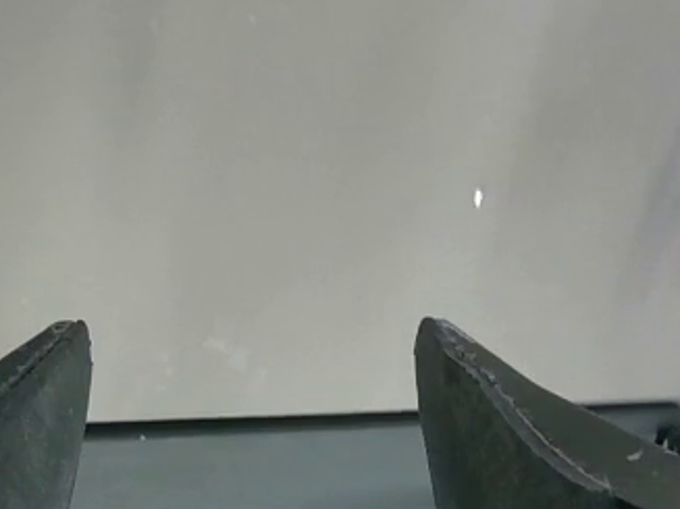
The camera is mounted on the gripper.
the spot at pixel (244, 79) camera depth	31.0 cm
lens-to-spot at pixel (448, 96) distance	36.2 cm
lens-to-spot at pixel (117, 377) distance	33.4 cm
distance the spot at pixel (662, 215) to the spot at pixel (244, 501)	27.4 cm
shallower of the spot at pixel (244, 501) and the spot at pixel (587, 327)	The spot at pixel (244, 501)
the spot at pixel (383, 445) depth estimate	42.7 cm
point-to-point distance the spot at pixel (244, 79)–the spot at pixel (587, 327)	26.4 cm
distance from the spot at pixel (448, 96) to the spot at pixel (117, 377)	18.7 cm
